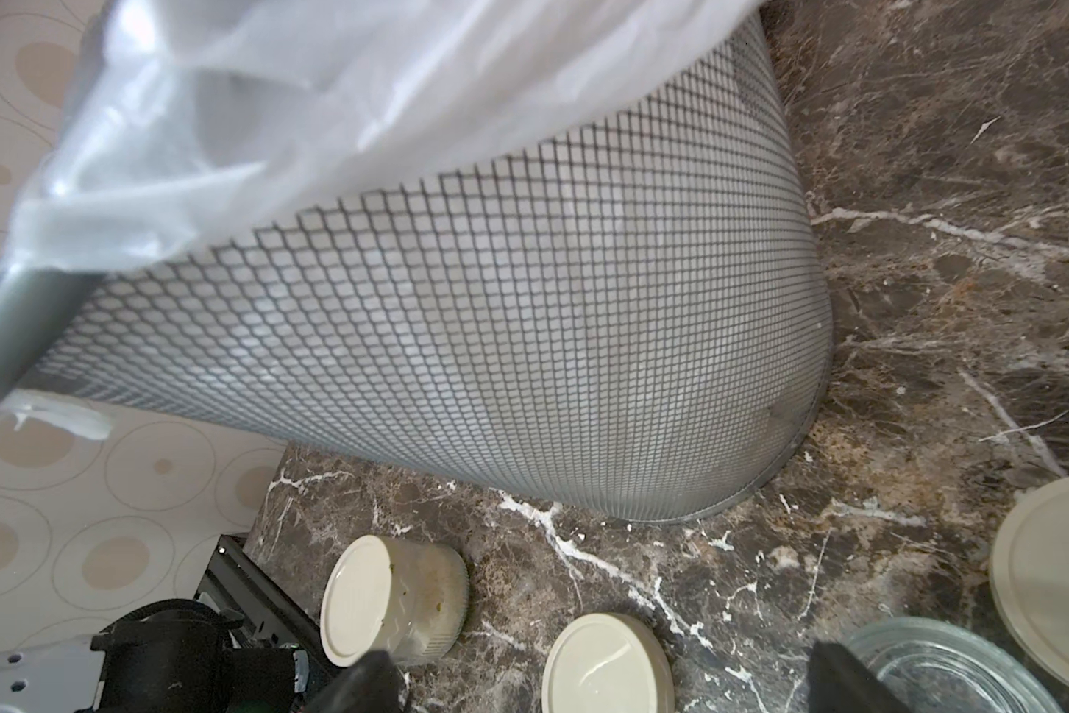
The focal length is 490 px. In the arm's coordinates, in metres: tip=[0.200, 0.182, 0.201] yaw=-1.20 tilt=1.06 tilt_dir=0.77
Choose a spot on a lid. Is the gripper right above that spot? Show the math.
Lid: pixel (608, 690)
Going straight down, the gripper lands at: (832, 669)
Offset right in the image: about -0.117 m
Offset up in the image: about -0.011 m
Image right, in the arm's axes = (cos(yaw), sin(yaw)) = (cos(-1.20), sin(-1.20)) = (0.362, -0.932)
Image up, in the arm's axes = (-sin(yaw), cos(yaw)) = (0.932, 0.362)
Move = offset right * image right + offset up * image up = -0.117 * (0.362, -0.932) + (-0.011) * (0.932, 0.362) = (-0.053, 0.105) m
New position = tip + move = (0.200, 0.182) + (-0.053, 0.105) = (0.147, 0.287) m
Length of the move = sqrt((-0.053)^2 + 0.105^2) = 0.118 m
Lined up (within 0.02 m)? 0.118 >= 0.02, so no
